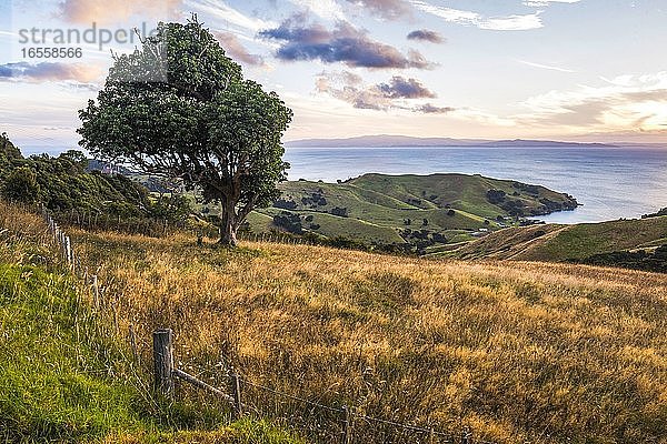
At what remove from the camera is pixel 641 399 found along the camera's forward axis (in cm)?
889

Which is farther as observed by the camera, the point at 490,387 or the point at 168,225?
the point at 168,225

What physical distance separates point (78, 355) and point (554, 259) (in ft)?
260

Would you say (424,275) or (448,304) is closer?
(448,304)

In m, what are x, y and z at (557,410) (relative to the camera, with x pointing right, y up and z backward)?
(4.18, -3.52, -8.09)

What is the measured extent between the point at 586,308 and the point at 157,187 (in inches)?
864

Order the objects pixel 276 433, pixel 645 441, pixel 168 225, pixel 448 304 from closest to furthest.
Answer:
pixel 276 433 → pixel 645 441 → pixel 448 304 → pixel 168 225

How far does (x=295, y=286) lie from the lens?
48.2ft

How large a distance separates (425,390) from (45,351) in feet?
21.1

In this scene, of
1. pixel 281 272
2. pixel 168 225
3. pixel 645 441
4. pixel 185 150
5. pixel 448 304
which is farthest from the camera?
pixel 168 225

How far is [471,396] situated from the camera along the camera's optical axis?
26.3ft

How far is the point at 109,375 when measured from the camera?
666 cm

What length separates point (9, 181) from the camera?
3038 cm

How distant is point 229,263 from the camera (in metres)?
18.8

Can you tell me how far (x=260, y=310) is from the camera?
11383 mm

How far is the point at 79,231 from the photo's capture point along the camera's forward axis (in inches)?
940

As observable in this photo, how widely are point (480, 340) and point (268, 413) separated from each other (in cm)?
644

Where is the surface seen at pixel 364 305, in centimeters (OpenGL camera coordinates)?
(99, -272, -1404)

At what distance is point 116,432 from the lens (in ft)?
17.9

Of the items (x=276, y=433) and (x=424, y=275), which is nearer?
(x=276, y=433)

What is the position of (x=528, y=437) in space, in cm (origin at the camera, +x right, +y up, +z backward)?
(322, -357, -715)

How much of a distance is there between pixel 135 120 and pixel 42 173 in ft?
89.3

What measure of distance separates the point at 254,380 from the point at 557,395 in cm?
587
